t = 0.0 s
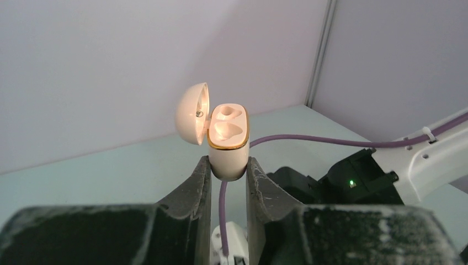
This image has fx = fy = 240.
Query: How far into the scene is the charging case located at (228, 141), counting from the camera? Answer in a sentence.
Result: The estimated depth of the charging case located at (228, 141) from the camera is 12 cm.
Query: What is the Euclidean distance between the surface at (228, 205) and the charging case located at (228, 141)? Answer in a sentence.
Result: The 3D distance between the surface at (228, 205) and the charging case located at (228, 141) comes to 48 cm.
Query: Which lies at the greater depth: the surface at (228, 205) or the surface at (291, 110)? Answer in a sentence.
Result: Of the surface at (228, 205) and the surface at (291, 110), the one farther from the camera is the surface at (291, 110).
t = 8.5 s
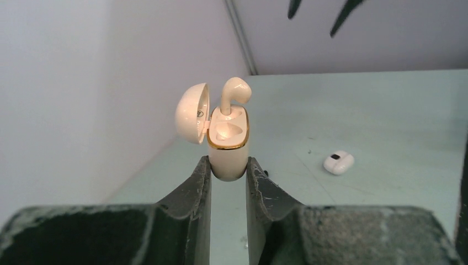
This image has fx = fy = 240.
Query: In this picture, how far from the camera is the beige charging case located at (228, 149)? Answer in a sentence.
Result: The camera sees the beige charging case located at (228, 149) at a depth of 12 cm.
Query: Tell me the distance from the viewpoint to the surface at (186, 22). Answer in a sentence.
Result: In this image, the depth of the surface at (186, 22) is roughly 77 cm.
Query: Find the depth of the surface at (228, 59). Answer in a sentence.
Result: From where the picture was taken, the surface at (228, 59) is about 93 cm away.
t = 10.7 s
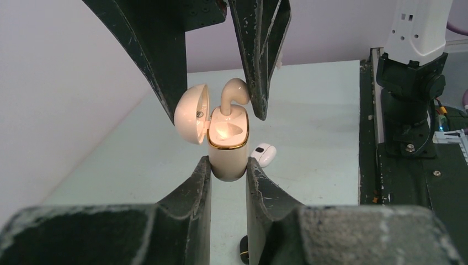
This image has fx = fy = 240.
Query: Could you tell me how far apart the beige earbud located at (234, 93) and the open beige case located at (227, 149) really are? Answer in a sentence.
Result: The direct distance between the beige earbud located at (234, 93) and the open beige case located at (227, 149) works out to 4 cm.
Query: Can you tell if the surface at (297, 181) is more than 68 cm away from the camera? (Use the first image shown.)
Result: Nope
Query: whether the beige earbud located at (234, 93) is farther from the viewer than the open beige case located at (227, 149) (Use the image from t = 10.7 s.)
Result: Yep
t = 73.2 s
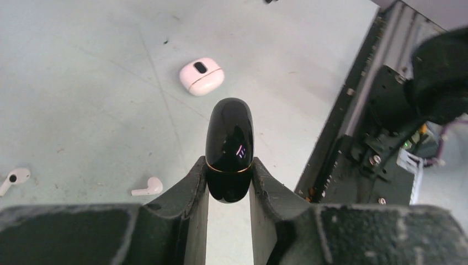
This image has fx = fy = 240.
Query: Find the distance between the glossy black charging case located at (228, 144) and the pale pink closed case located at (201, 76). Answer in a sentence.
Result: The glossy black charging case located at (228, 144) and the pale pink closed case located at (201, 76) sit about 21 cm from each other.
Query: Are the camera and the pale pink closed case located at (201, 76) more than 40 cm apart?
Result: Nope
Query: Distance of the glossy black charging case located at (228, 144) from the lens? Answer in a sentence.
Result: In this image, the depth of the glossy black charging case located at (228, 144) is roughly 11 cm.
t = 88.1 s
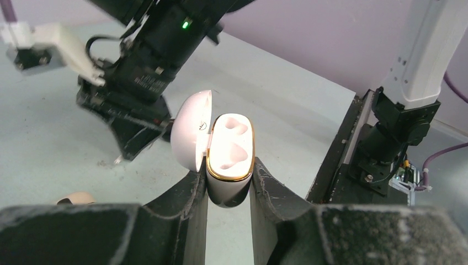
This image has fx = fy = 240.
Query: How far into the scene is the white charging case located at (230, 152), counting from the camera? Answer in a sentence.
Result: The z-distance from the camera to the white charging case located at (230, 152) is 12 cm.
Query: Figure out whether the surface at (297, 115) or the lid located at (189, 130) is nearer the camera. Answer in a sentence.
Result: Between the lid located at (189, 130) and the surface at (297, 115), the lens is nearest to the lid located at (189, 130).
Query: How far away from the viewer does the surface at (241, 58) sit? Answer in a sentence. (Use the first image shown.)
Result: The z-distance from the camera to the surface at (241, 58) is 82 cm.
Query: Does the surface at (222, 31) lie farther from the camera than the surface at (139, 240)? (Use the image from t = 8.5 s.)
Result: Yep
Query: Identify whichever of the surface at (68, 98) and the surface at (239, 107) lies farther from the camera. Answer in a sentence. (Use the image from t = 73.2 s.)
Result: Of the surface at (68, 98) and the surface at (239, 107), the one sitting further away is the surface at (68, 98).
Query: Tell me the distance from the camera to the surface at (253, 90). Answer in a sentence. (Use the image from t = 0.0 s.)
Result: The camera sees the surface at (253, 90) at a depth of 92 cm.
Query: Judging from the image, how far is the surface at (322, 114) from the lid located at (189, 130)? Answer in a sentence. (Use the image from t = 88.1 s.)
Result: The distance separating the surface at (322, 114) and the lid located at (189, 130) is roughly 51 cm.
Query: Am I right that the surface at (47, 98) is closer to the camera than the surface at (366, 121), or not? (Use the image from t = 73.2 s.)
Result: Yep
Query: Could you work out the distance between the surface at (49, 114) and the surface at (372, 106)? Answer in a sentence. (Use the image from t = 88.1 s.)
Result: The distance of the surface at (49, 114) from the surface at (372, 106) is about 55 cm.
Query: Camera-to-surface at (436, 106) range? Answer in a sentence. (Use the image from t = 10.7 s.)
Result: From where the picture was taken, the surface at (436, 106) is about 47 cm away.
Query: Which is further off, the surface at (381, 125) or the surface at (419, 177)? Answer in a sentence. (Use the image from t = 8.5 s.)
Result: Given the surface at (381, 125) and the surface at (419, 177), the farther one from the lens is the surface at (381, 125).
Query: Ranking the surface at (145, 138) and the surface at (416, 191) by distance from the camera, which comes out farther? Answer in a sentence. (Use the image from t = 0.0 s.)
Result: Between the surface at (416, 191) and the surface at (145, 138), the one that lies farther from the camera is the surface at (145, 138).
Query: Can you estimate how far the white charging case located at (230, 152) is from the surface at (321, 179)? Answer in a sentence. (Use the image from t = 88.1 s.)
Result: distance from the surface at (321, 179) to the white charging case located at (230, 152) is roughly 35 cm
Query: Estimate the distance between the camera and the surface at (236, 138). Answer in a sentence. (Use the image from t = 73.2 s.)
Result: The z-distance from the camera to the surface at (236, 138) is 11 cm.
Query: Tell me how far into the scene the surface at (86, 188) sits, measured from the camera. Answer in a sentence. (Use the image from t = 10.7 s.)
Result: Looking through the camera, the surface at (86, 188) is about 58 cm away.
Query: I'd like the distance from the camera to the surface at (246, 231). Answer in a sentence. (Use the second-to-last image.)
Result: Along the camera's viewing axis, the surface at (246, 231) is 26 cm out.
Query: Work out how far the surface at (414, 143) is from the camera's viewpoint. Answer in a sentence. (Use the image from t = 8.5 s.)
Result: The distance from the camera to the surface at (414, 143) is 45 cm.
